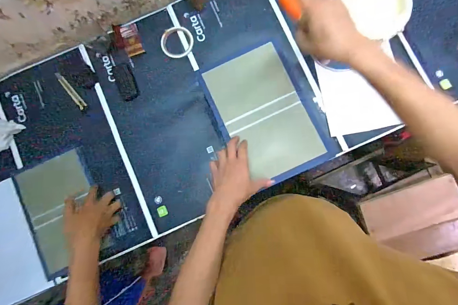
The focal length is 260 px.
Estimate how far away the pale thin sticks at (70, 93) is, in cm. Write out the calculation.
Edge pixels: (55, 73), (85, 109)
Physical size ≈ 14.2 cm
Apparent size = √((85 - 55)² + (109 - 73)²) = 47 px
Distance = focal length × physical size / apparent size = 260 × 14.2 / 47 = 78.6 cm
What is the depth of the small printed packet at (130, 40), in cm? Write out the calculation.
Edge pixels: (123, 25), (133, 57)
Physical size ≈ 10.0 cm
Apparent size = √((133 - 123)² + (57 - 25)²) = 34 px
Distance = focal length × physical size / apparent size = 260 × 10.0 / 34 = 76.5 cm
